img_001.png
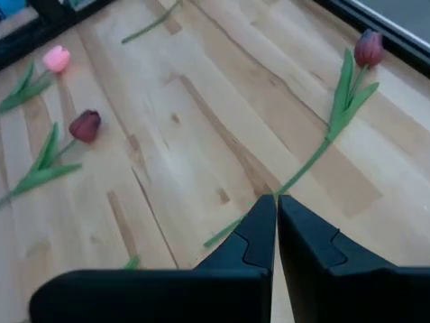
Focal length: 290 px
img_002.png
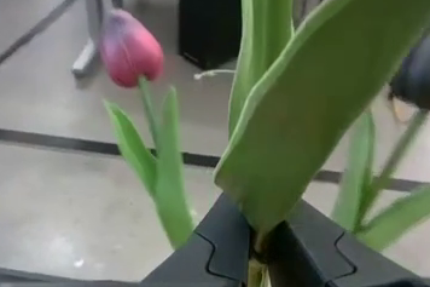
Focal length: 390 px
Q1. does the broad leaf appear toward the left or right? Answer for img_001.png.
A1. left

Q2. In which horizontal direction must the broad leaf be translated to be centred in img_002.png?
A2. left

